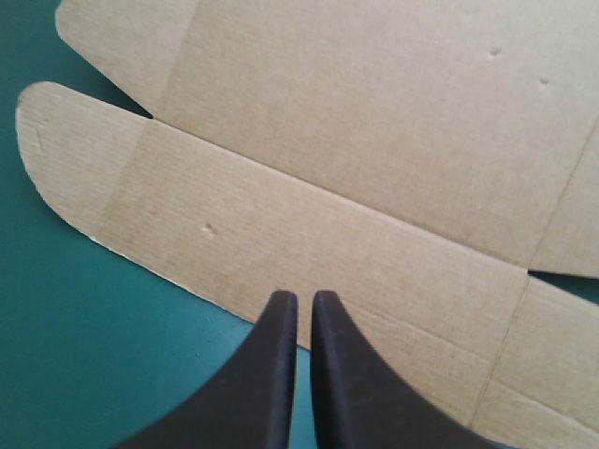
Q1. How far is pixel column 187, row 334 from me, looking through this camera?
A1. About 306 millimeters.

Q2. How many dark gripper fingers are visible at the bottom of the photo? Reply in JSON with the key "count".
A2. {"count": 2}

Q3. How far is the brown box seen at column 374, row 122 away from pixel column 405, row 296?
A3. Somewhere around 122 millimeters.

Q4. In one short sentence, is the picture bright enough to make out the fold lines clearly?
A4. Yes, the light is good enough to see the fold lines clearly.

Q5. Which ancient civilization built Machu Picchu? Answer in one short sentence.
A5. Machu Picchu was built by the Inca.

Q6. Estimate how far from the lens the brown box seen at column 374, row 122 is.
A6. 327 millimeters.

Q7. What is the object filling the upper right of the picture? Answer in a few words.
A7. A flattened piece of brown cardboard

